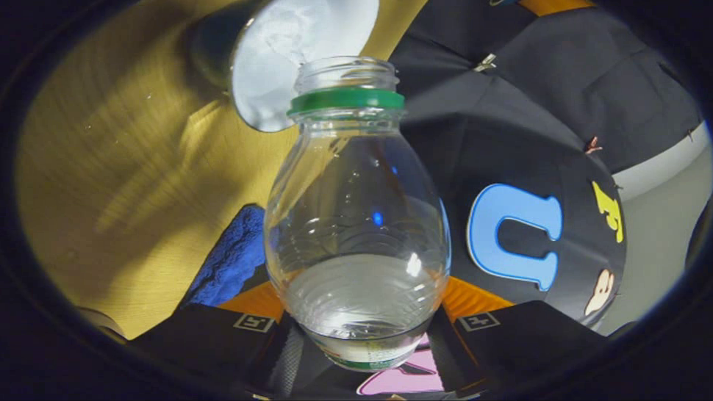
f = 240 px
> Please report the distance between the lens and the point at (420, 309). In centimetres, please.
Around 7.7 centimetres.
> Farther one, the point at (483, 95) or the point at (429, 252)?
The point at (483, 95) is the farther one.
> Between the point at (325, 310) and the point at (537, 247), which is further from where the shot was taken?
The point at (537, 247) is further.
